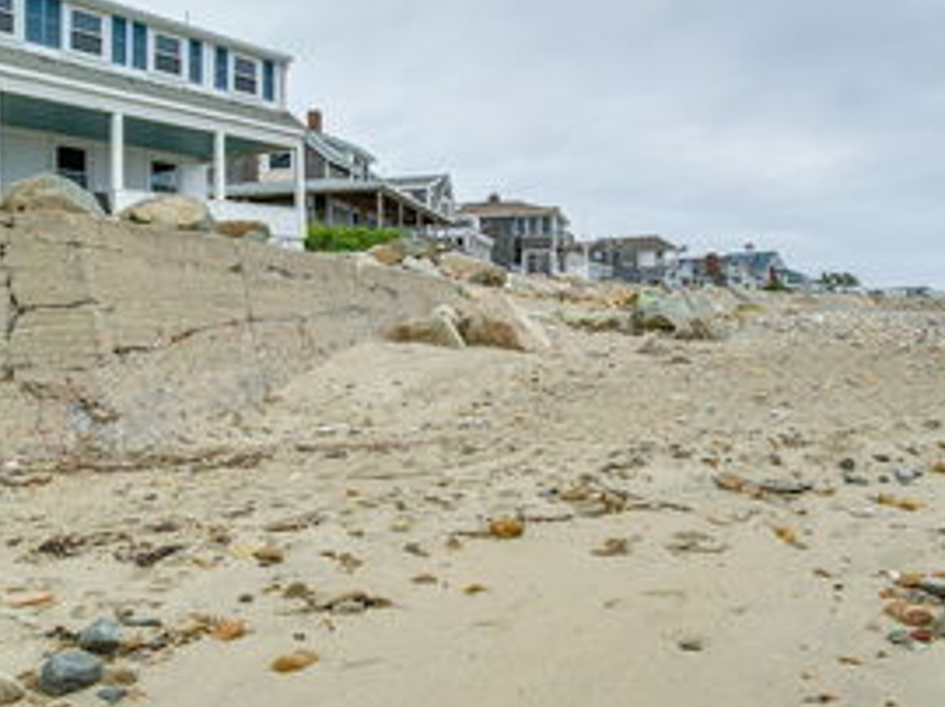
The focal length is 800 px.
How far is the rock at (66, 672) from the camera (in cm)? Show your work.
Endpoints: (36, 677), (106, 666)
Actual span ≈ 19.8 cm
Span in pixels = √((106 − 36)² + (677 − 666)²) = 71 px
Depth = focal length × actual span ÷ span in pixels = 800 × 19.8 ÷ 71 = 223.1 cm
